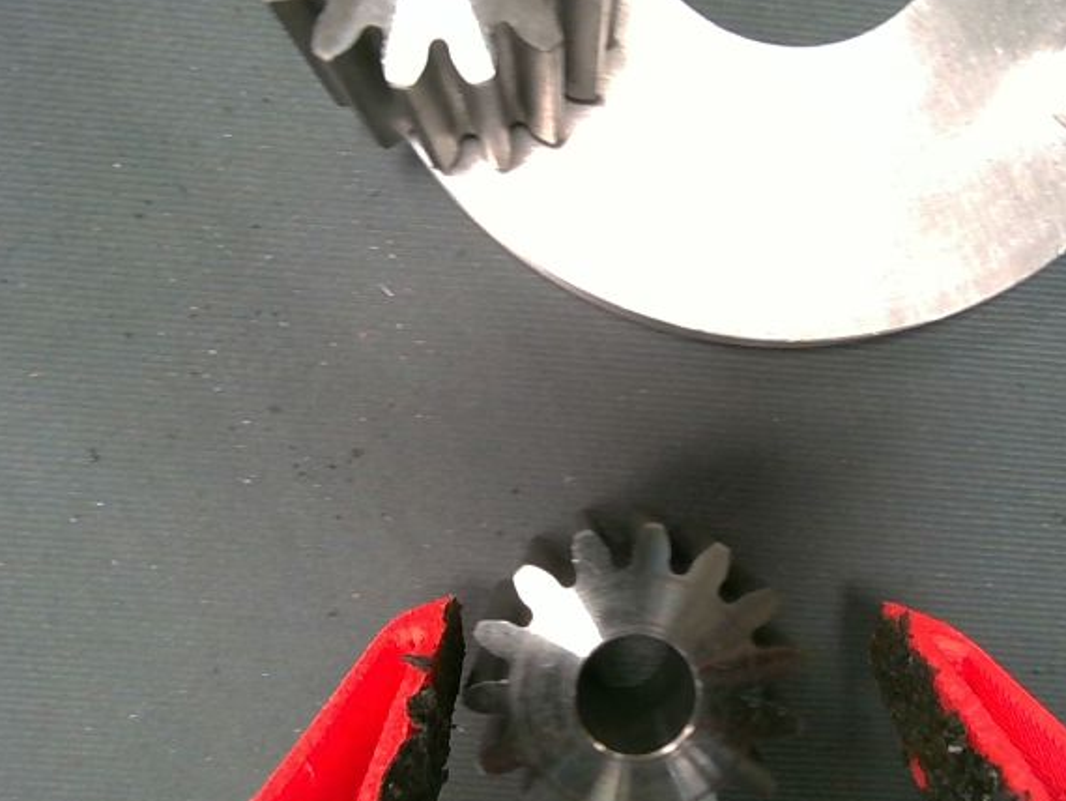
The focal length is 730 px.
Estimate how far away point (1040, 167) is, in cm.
11.0
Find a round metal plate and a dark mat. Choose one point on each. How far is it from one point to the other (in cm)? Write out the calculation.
Round metal plate: pixel (835, 216), depth ≈ 10.9 cm
Dark mat: pixel (182, 365), depth ≈ 11.2 cm
Offset across the image ≈ 10.2 cm
Depth offset = 11.2 - 10.9 = 0.3 cm
Straight-line distance = sqrt(offset across the image^2 + depth offset^2) = sqrt(10.2^2 + 0.3^2) = 10.2 cm
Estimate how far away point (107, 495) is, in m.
0.11
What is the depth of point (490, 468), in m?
0.12
